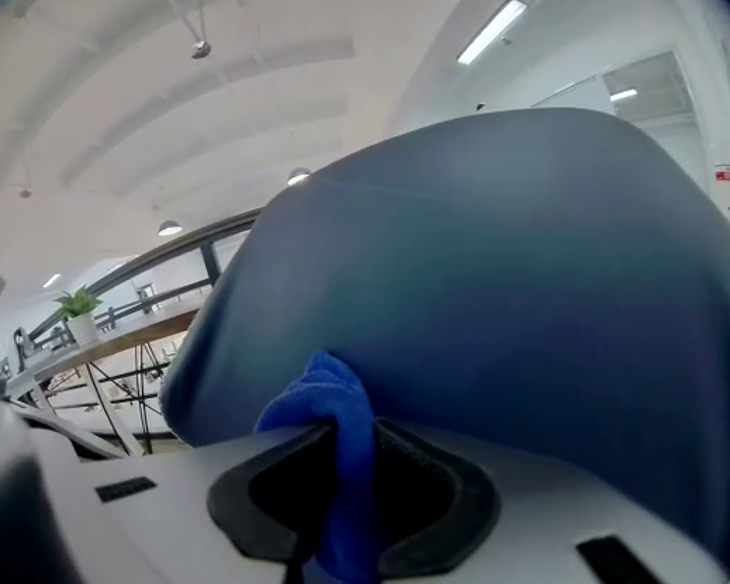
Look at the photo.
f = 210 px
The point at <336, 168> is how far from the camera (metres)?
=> 0.12 metres
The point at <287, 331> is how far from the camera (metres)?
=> 0.12 metres
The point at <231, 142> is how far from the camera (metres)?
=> 3.43 metres
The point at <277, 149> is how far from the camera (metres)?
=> 4.18 metres
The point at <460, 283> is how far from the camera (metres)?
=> 0.08 metres
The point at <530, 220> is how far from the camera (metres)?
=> 0.07 metres
